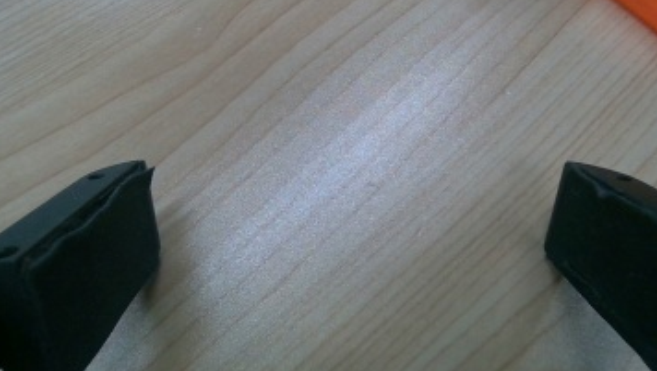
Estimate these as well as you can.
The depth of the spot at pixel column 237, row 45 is 4.7 inches.
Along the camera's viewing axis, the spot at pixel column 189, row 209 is 3.9 inches out.
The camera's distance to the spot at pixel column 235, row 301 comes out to 3.6 inches.
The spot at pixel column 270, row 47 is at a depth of 4.7 inches.
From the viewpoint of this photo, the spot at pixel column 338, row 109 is 4.4 inches away.
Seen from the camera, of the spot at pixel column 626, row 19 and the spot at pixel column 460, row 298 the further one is the spot at pixel column 626, row 19.
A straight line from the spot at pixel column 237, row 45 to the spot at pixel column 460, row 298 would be 3.7 inches long.
